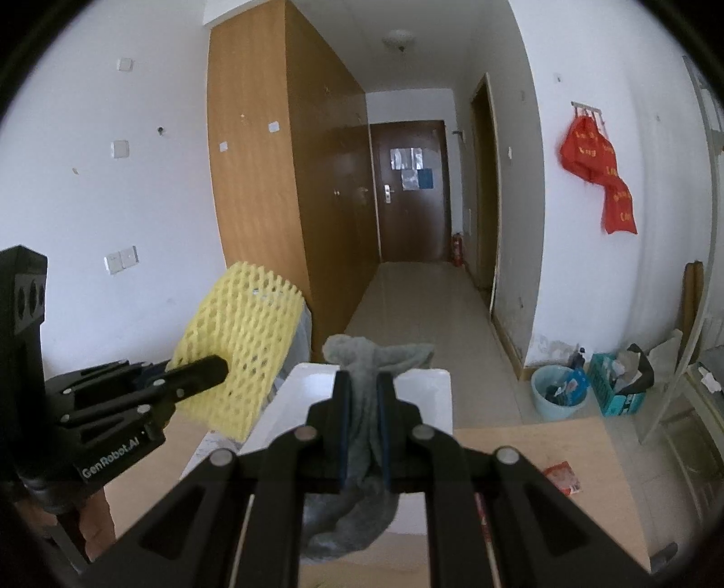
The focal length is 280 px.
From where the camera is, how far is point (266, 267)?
160.6cm

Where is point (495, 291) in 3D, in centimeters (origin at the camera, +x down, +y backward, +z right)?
(-13.3, -210.3, 109.1)

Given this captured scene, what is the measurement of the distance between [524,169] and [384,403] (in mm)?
1650

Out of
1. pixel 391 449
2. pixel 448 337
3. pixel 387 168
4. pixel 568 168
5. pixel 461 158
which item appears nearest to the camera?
pixel 391 449

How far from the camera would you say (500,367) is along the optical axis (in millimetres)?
1624

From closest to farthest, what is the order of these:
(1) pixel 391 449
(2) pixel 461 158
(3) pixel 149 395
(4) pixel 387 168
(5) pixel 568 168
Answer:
(1) pixel 391 449 < (3) pixel 149 395 < (5) pixel 568 168 < (2) pixel 461 158 < (4) pixel 387 168

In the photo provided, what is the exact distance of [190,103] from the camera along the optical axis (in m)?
1.071

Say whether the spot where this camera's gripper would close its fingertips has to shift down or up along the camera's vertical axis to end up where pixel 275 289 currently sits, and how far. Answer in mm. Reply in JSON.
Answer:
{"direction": "up", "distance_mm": 49}

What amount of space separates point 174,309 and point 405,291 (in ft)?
7.458

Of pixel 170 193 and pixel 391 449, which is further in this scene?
pixel 170 193

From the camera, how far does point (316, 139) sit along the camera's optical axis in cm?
158.1

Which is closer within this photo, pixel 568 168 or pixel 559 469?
pixel 559 469

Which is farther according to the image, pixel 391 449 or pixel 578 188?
pixel 578 188

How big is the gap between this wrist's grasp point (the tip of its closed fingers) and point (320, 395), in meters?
0.189

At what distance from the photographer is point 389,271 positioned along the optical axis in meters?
3.590

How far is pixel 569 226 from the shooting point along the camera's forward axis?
1045 millimetres

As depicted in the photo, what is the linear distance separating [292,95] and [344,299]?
1583 millimetres

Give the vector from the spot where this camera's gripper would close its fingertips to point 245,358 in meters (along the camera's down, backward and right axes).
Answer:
(-0.004, -0.036, -0.076)

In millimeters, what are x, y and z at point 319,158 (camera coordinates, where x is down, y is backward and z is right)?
(-1009, -1667, -290)

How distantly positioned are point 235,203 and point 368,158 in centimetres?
234.0

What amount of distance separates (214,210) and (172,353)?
90.5 centimetres

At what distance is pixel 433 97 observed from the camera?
2873mm

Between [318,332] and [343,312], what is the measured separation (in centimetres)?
53.3

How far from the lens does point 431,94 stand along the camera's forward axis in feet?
9.367

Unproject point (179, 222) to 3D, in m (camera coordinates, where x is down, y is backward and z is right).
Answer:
(-0.463, -1.225, -0.997)

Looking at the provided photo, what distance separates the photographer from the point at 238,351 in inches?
6.41

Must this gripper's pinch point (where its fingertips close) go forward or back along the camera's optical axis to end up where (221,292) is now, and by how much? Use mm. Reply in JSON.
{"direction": "forward", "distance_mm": 34}
